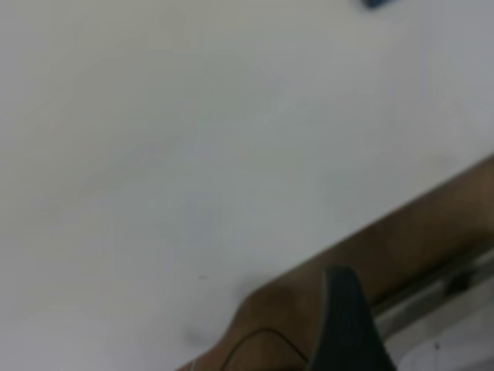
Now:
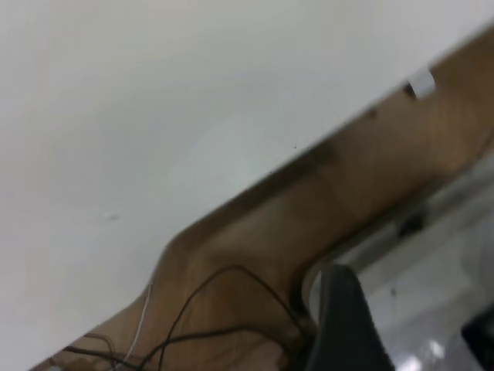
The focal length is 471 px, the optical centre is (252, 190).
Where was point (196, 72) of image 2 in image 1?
[260, 169]
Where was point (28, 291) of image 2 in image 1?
[126, 349]
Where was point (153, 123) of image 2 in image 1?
[225, 211]
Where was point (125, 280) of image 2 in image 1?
[202, 342]
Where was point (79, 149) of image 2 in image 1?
[167, 233]
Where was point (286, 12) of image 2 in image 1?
[334, 119]
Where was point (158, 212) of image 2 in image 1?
[229, 285]
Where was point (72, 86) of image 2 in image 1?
[162, 182]
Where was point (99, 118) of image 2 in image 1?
[183, 207]
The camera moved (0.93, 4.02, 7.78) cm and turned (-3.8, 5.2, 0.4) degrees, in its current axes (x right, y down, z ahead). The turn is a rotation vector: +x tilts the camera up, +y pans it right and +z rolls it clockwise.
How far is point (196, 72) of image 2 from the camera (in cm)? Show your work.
Match in image 1: (260, 169)
Lens distortion: small
Corrected for the turn = (260, 169) rotated by (3.8, -5.2, -0.4) degrees = (217, 138)
Shift in y = 138 − 72 = 66 px
Pixels from centre = 138 − 190 = -52 px
Depth = (focal length × move down − pixels from centre × move ahead) / shift = (471 × 4.02 − (-52) × 7.78) / 66 = (1893.42 − (-404.56)) / 66 = 2297.98 / 66 = 34.8 cm
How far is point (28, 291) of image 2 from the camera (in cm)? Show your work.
Match in image 1: (126, 349)
Lens distortion: small
Corrected for the turn = (126, 349) rotated by (3.8, -5.2, -0.4) degrees = (83, 320)
Shift in x = 83 − 28 = 55 px
Pixels from centre = 83 − 252 = -169 px
Depth = (focal length × move right − pixels from centre × move ahead) / shift = (471 × 0.93 − (-169) × 7.78) / 55 = (438.03 − (-1314.82)) / 55 = 1752.85 / 55 = 31.9 cm
